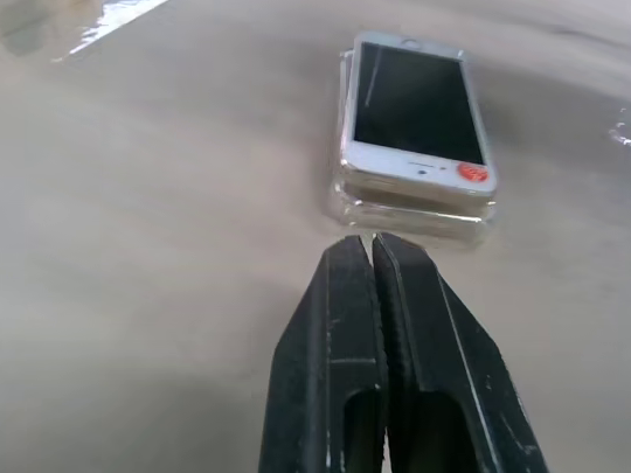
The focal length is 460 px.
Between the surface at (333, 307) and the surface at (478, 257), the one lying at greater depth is the surface at (478, 257).
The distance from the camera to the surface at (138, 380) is 9.8 centimetres.
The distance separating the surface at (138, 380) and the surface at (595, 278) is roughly 14.1 centimetres.
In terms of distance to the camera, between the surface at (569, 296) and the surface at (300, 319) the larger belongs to the surface at (569, 296).
